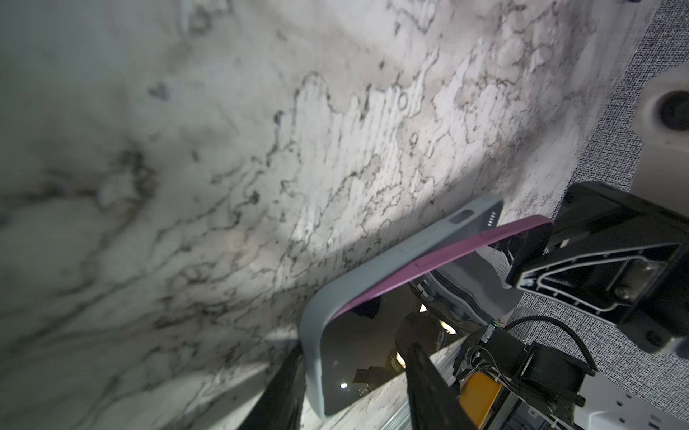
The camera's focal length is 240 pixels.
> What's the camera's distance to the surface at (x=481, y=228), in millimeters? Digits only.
142
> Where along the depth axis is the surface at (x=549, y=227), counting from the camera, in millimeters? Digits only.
141
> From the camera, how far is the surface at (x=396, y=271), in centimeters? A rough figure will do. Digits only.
10
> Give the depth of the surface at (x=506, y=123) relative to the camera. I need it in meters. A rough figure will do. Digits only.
0.15
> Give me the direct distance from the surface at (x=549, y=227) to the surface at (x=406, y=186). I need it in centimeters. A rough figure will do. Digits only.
10
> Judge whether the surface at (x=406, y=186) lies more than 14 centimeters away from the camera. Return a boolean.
false
